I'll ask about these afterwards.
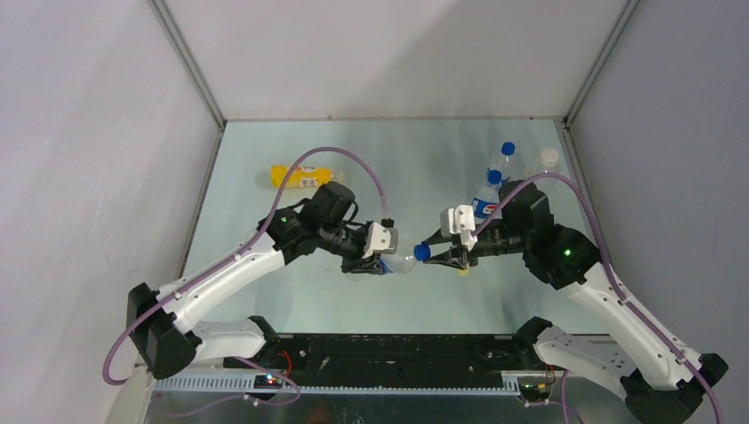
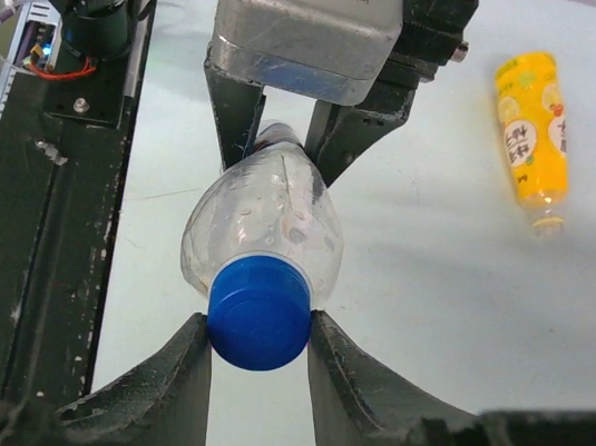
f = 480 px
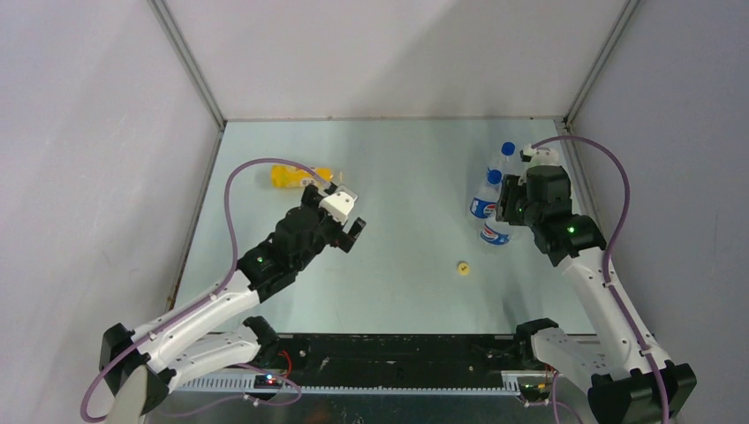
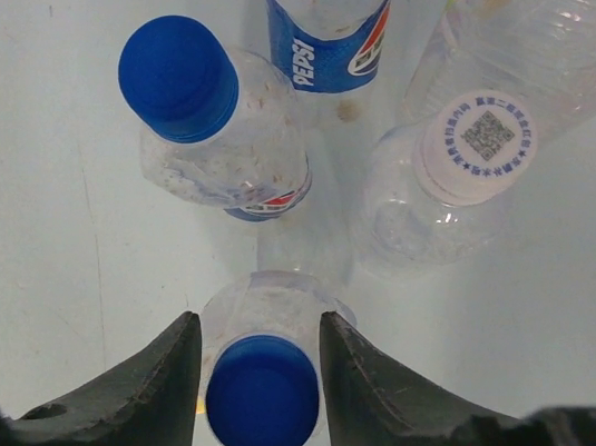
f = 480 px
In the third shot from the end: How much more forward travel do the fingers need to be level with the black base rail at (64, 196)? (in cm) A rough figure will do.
~25 cm
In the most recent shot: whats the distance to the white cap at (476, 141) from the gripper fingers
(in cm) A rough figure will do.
~8 cm
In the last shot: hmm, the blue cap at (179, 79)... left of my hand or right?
left
